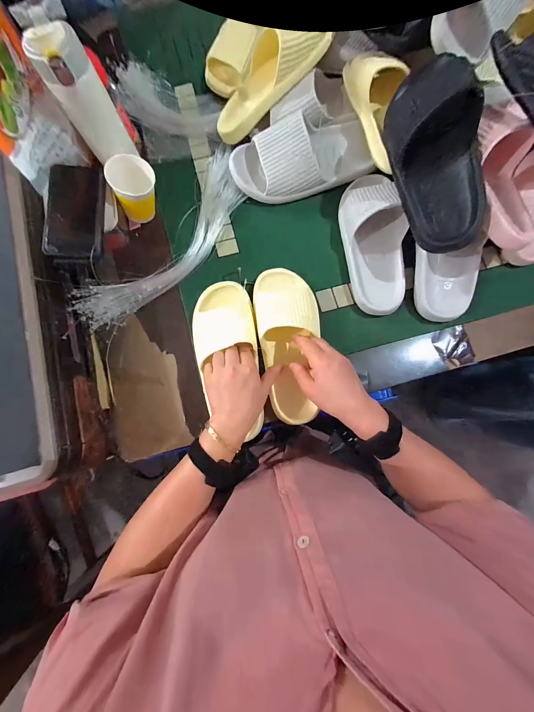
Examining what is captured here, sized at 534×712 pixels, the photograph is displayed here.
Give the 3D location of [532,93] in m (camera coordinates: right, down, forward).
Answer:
(0.328, -0.324, 0.320)

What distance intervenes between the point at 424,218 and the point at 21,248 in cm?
58.7

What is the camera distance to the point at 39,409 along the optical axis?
1.071ft

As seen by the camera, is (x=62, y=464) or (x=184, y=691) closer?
(x=184, y=691)

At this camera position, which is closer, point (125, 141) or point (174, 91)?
point (125, 141)

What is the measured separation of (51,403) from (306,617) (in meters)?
0.372

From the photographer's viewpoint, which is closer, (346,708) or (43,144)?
(346,708)

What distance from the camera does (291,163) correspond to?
44.3 centimetres

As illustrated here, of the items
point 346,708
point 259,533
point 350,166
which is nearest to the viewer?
point 346,708

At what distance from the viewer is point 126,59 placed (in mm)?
505

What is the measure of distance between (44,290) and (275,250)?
1.210ft

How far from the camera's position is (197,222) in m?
0.471

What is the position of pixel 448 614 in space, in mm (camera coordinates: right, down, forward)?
(128, 183, 183)

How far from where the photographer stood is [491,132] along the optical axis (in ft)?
1.153

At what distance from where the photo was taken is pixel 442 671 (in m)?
0.157

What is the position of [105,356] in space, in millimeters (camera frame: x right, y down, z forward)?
(-274, 1, 439)

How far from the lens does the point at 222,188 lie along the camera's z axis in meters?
0.479

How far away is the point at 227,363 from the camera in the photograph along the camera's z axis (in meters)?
0.366

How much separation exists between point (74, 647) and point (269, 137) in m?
0.673

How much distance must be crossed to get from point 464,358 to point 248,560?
44.2 centimetres

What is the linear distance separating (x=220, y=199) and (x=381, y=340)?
388 millimetres

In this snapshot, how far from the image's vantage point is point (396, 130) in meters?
0.381

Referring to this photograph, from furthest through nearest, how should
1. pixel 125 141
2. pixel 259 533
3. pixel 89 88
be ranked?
pixel 125 141 → pixel 89 88 → pixel 259 533
